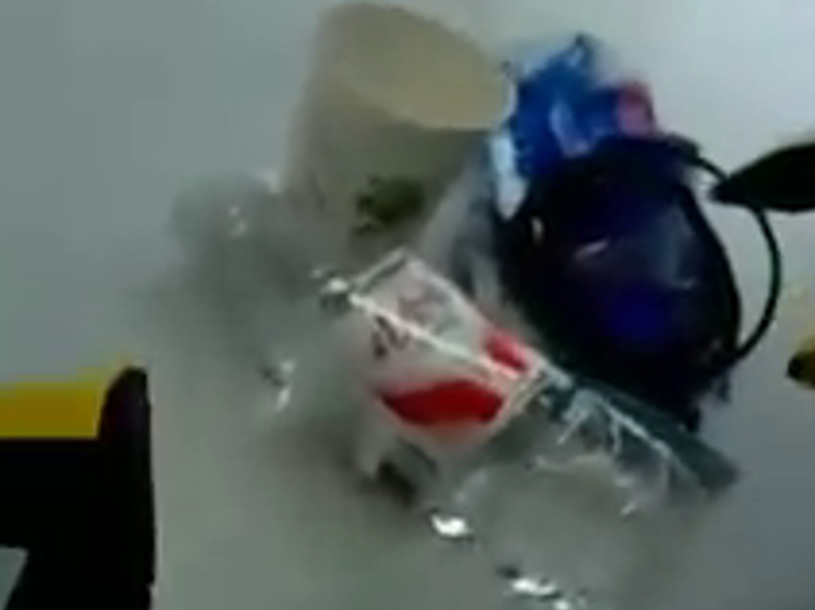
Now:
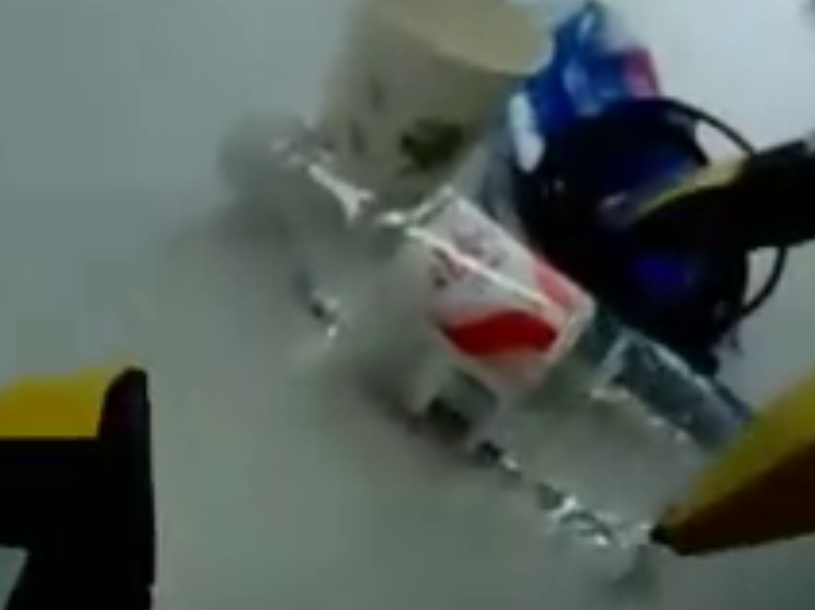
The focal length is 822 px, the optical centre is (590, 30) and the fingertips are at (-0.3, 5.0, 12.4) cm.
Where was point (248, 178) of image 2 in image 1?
[202, 242]
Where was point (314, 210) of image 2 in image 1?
[263, 275]
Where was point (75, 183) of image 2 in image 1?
[40, 240]
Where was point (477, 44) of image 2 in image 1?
[434, 103]
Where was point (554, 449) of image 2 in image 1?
[510, 512]
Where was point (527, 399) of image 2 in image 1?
[476, 463]
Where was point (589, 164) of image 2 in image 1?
[566, 210]
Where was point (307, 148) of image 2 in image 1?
[259, 213]
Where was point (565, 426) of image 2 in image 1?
[522, 489]
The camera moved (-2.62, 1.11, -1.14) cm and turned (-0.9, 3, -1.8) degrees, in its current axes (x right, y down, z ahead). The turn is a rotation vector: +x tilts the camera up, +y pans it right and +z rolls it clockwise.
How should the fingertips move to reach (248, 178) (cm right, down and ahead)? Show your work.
Same point in image 1: (202, 242)
Lens distortion: too large to triangulate
Depth by eye ≈ 22.3 cm
Right of the camera ≈ -10.0 cm
Down from the camera ≈ 4.4 cm
From the fingertips = (right, down, depth) - fingertips = (-10.0, 4.4, 22.3) - (-0.3, 5.0, 12.4) = (-9.7, -0.6, 9.9) cm
Is that point where the fingertips would close? no
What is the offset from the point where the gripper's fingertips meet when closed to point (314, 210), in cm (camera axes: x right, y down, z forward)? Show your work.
Same point in image 1: (263, 275)
Lens distortion: too large to triangulate
Depth by eye ≈ 22.7 cm
Right of the camera ≈ -8.1 cm
Down from the camera ≈ 5.3 cm
From the fingertips = (right, down, depth) - fingertips = (-8.1, 5.3, 22.7) - (-0.3, 5.0, 12.4) = (-7.8, 0.3, 10.3) cm
Is that point where the fingertips would close? no
